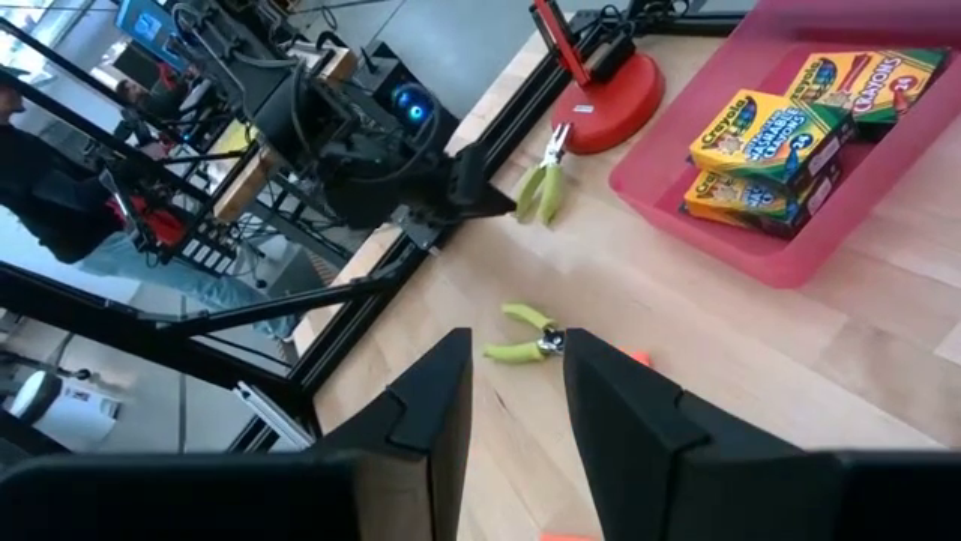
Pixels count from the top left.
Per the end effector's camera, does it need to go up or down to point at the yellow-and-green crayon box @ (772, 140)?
up

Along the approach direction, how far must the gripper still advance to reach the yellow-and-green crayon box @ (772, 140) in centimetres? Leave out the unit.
31

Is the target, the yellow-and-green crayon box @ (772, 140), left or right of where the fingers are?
right

